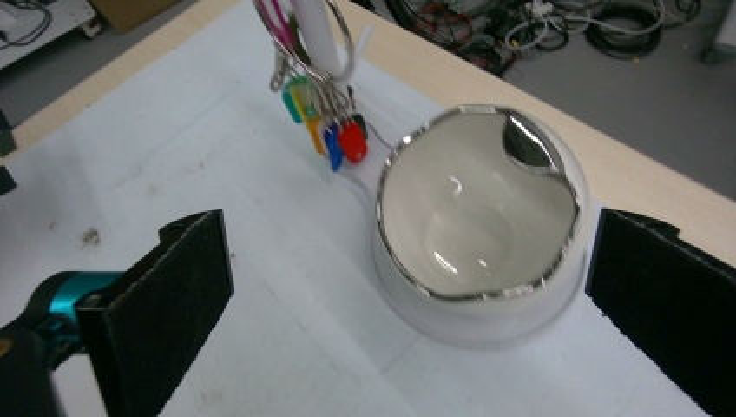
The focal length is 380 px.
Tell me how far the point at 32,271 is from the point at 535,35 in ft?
4.741

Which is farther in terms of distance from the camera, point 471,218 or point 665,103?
point 665,103

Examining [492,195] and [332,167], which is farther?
[332,167]

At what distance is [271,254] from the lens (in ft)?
1.094

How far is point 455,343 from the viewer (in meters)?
0.271

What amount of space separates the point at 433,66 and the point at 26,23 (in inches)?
78.11

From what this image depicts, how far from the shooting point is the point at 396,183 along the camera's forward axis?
268 mm

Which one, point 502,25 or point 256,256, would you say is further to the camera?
point 502,25

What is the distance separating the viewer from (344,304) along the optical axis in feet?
0.997

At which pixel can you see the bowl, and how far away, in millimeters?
(479, 216), 302 millimeters

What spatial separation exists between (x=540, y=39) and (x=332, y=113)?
3.944ft

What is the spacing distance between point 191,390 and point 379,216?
20.2cm

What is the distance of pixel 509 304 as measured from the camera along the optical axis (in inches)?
8.24

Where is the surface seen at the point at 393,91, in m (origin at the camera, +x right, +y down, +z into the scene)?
(0.027, -0.124, 0.400)

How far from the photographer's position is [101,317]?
0.055 meters

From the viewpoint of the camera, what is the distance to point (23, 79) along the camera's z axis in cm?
154.9

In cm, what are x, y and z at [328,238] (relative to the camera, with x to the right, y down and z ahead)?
(-3.4, 2.7, 33.2)

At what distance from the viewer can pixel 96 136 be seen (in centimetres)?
43.6
